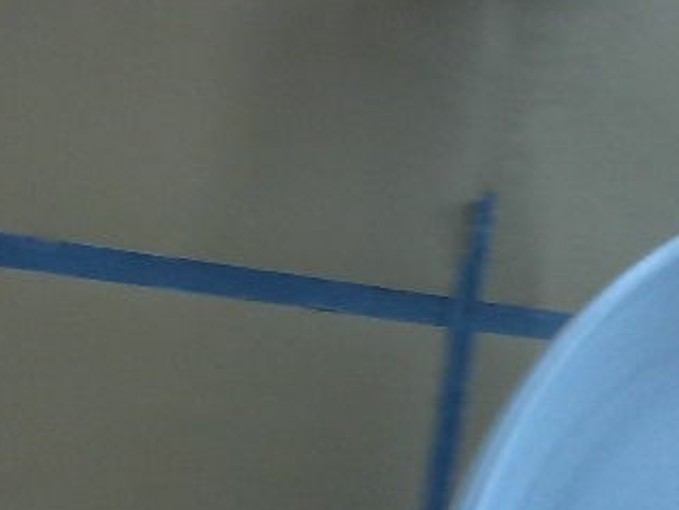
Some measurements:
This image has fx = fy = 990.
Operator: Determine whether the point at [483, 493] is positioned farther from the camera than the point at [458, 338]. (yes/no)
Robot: No.
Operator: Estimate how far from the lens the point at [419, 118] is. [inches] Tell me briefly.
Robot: Close to 12.3 inches.
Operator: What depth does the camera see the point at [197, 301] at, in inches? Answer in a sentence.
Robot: That's 11.3 inches.
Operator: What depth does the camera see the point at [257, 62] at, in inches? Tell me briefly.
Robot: Roughly 11.5 inches.
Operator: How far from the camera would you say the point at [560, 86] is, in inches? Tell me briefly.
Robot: Roughly 13.0 inches.
